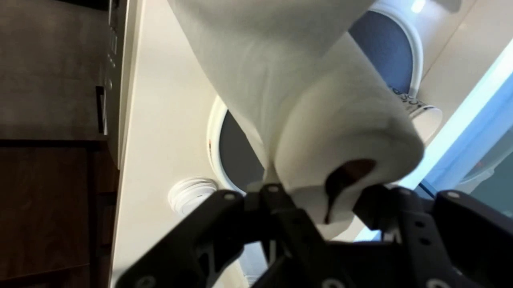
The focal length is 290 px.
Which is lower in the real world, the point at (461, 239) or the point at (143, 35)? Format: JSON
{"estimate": "point at (143, 35)"}

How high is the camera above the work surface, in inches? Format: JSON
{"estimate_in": 14.9}

